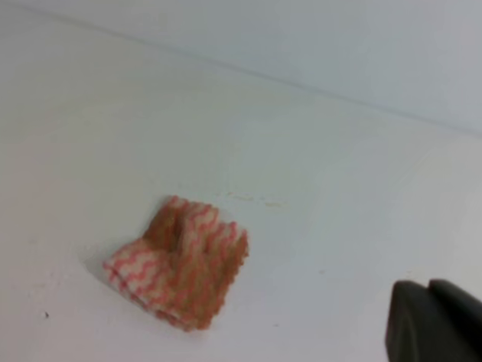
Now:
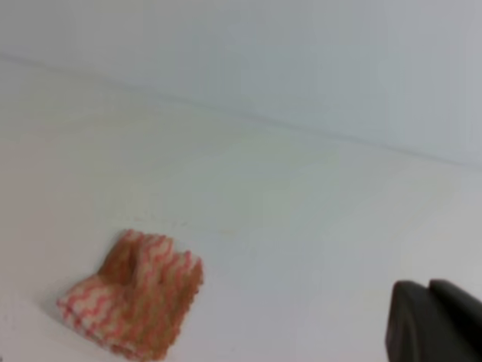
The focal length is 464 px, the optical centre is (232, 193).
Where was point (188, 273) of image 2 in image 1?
[233, 244]
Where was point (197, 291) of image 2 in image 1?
[241, 263]
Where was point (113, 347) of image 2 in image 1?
[158, 312]
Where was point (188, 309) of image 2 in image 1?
[233, 280]
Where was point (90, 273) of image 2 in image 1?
[136, 237]
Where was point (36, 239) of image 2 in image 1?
[82, 200]
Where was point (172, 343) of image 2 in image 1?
[216, 313]
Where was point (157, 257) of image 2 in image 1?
[202, 226]
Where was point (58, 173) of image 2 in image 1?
[104, 134]
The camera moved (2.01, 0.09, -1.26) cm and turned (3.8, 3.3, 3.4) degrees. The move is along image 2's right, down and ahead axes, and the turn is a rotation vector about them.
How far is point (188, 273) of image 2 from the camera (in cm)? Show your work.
In image 1: (233, 244)
Lens distortion: small
With the camera's turn undone = (233, 244) rotated by (-3.8, -3.3, -3.4) degrees = (210, 276)
Disparity in x = 210 - 188 = 22 px
Pixels from centre = 210 - 232 = -22 px
Depth = (focal length * move right - pixels from centre * move ahead) / disparity = (464 * 2.01 - (-22) * (-1.26)) / 22 = (932.64 - 27.72) / 22 = 904.92 / 22 = 41.1 cm
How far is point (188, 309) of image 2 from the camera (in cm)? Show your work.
In image 1: (233, 280)
Lens distortion: small
With the camera's turn undone = (233, 280) rotated by (-3.8, -3.3, -3.4) degrees = (212, 313)
Disparity in x = 212 - 188 = 24 px
Pixels from centre = 212 - 232 = -20 px
Depth = (focal length * move right - pixels from centre * move ahead) / disparity = (464 * 2.01 - (-20) * (-1.26)) / 24 = (932.64 - 25.2) / 24 = 907.44 / 24 = 37.8 cm
